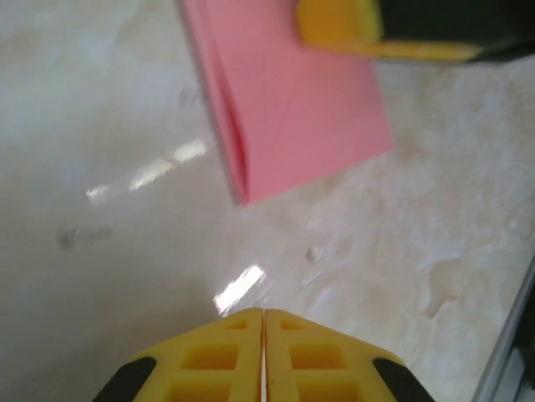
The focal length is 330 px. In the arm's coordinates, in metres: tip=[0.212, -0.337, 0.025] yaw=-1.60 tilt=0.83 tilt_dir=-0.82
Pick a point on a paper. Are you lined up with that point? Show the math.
Paper: pixel (299, 110)
Where the gripper would land if it went straight down: (234, 313)
Error right in the picture: about 0.028 m
Error up in the picture: about 0.074 m
Picture right, in the arm's axes = (cos(yaw), sin(yaw)) = (cos(-1.60), sin(-1.60)) = (-0.029, -1.000)
Picture up, in the arm's axes = (-sin(yaw), cos(yaw)) = (1.000, -0.029)
Move = error right * picture right + error up * picture up = 0.028 * (-0.029, -1.000) + 0.074 * (1.000, -0.029) = (0.073, -0.030) m
New position = tip + move = (0.212, -0.337) + (0.073, -0.030) = (0.285, -0.367) m
Distance to move = sqrt(0.073^2 + (-0.030)^2) = 0.079 m
Lined up (within 0.02 m)? 0.079 >= 0.02, so no
